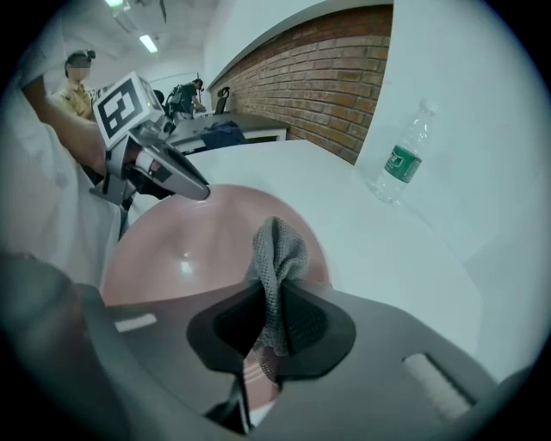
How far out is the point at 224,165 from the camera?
0.309 m

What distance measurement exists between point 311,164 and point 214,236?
30.8cm

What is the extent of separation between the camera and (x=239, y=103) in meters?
1.377

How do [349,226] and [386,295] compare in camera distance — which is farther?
[349,226]

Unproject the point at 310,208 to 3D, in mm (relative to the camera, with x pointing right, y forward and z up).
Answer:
(61, 222, 14)

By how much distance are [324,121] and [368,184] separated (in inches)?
19.60

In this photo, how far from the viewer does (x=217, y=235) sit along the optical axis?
0.165 meters

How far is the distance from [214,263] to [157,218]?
0.111m

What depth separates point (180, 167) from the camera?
5.79 inches

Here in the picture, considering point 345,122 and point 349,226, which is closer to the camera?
point 349,226

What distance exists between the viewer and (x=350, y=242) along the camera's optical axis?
0.576 feet

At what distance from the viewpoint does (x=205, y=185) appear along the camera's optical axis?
0.181 m

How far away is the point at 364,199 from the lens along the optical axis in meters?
0.248

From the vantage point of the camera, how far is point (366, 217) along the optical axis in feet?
0.693

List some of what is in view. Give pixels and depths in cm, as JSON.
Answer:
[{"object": "cloth", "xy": [277, 245], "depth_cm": 10.7}]

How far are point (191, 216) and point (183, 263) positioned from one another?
0.067 meters

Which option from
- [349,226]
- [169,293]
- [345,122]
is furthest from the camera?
[345,122]

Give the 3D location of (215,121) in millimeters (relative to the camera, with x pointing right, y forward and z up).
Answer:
(-516, 921, 821)
